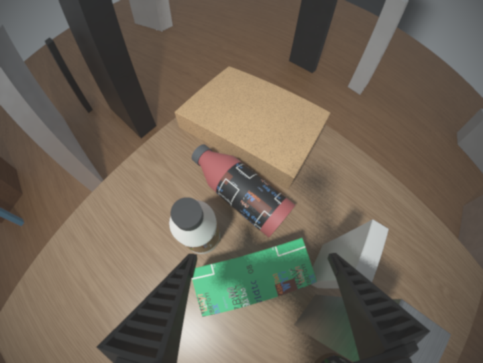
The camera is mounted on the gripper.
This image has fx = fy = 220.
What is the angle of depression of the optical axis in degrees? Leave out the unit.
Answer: 64
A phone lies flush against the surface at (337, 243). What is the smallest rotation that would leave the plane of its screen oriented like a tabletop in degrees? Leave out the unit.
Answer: 90
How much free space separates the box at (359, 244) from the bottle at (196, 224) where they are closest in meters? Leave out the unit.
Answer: 0.130
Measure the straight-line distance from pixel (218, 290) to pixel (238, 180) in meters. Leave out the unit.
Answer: 0.132
